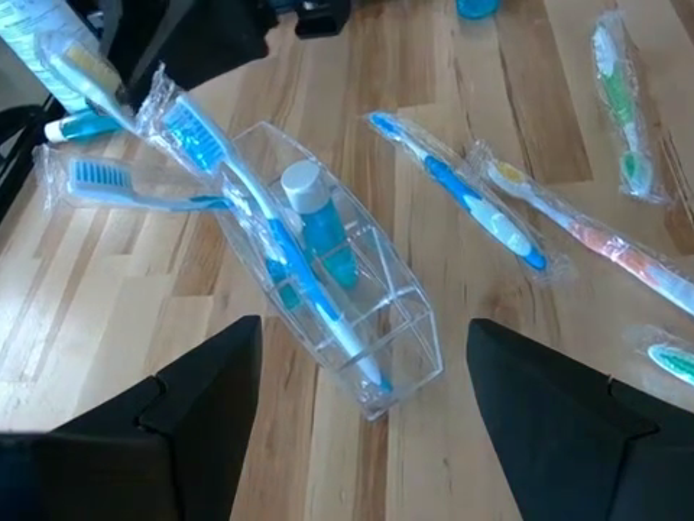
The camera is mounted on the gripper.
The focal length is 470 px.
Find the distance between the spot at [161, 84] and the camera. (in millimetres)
It's roughly 193 mm from the lens.
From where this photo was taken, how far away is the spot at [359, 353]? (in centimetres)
25.4 cm or so.
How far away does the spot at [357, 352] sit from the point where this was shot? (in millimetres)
Its depth is about 253 mm.
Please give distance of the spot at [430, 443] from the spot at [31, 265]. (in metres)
It comes to 0.386 m.
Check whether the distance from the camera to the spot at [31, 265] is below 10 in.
No
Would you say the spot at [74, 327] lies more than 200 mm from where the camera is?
Yes
